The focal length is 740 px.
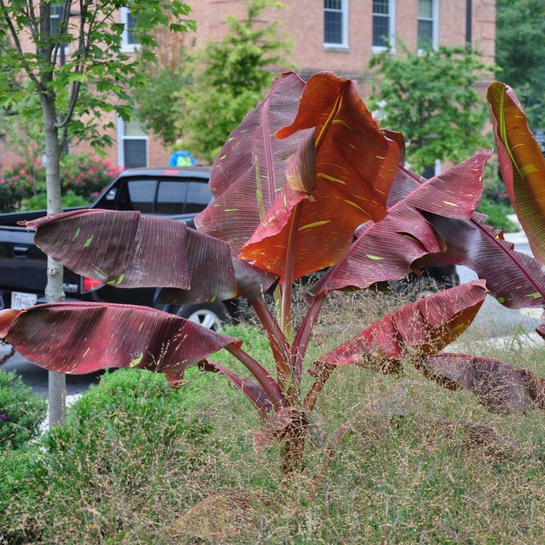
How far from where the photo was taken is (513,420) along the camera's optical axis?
416cm

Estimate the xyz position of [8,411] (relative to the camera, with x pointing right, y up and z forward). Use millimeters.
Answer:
(-1626, -859, 4566)

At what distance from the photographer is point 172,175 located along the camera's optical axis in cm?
829

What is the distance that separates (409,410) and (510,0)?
144ft

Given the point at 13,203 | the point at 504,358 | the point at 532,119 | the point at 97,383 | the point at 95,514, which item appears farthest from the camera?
the point at 532,119

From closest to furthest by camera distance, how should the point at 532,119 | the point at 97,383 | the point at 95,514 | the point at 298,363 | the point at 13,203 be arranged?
the point at 95,514
the point at 298,363
the point at 97,383
the point at 13,203
the point at 532,119

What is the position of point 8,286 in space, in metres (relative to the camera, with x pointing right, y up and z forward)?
(-2.50, -0.13, 7.01)

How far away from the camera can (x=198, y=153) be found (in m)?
19.4

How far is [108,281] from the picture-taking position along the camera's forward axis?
141 inches

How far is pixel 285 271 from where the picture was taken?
4.02 metres

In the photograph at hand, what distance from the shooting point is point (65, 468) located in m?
3.65

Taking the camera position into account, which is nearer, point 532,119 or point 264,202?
point 264,202

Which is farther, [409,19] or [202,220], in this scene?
[409,19]

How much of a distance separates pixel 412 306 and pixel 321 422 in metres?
0.74

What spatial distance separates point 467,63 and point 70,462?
56.7ft

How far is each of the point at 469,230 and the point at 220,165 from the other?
5.30ft

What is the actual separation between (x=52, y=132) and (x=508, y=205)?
21484 mm

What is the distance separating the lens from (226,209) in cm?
443

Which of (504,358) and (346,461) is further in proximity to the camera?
(504,358)

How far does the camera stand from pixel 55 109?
17.5 feet

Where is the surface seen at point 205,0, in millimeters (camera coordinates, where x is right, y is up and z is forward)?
(-2063, 8369, 22750)

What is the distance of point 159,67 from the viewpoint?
22.3m

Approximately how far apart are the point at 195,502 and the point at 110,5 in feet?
11.5
